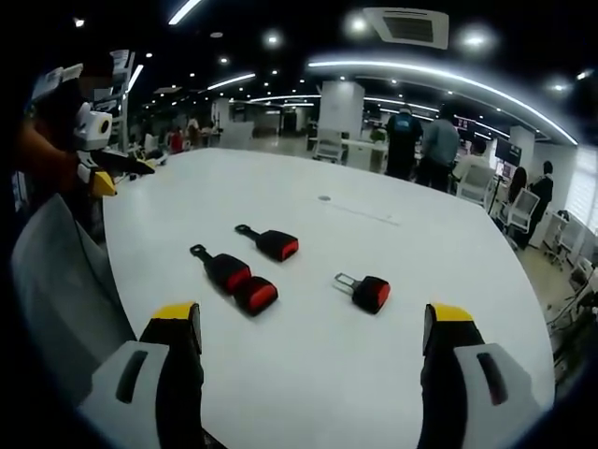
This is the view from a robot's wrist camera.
depth of point 403,68	3198 millimeters
which nearer point 306,208 or point 288,378	point 288,378
point 229,372 z-depth	160 millimeters
camera depth of point 392,123	2365 millimeters
point 234,173 range from camera	877 millimeters
point 196,229 camera range	422 millimeters
distance between point 403,68 and point 288,378	5423 millimeters
